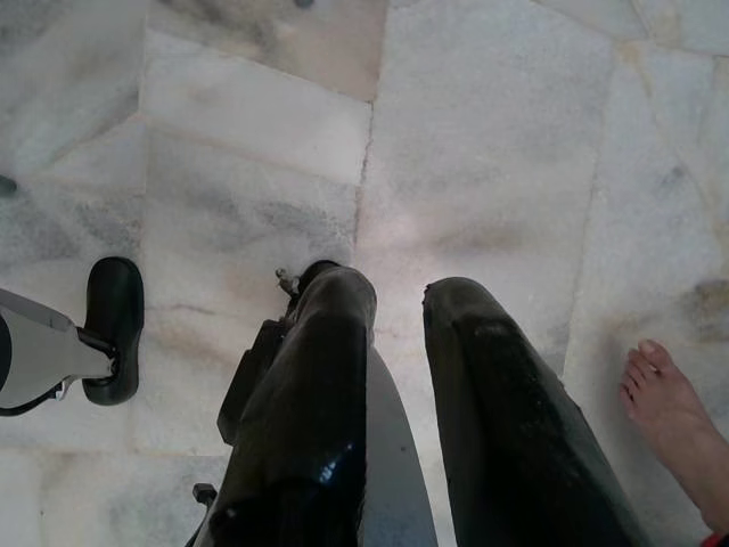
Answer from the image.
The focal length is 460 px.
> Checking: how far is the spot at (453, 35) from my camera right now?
25.0 inches
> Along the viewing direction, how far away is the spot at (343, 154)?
25.0 inches
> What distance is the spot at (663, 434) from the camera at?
22.3 inches
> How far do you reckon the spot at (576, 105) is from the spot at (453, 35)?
7.9 inches
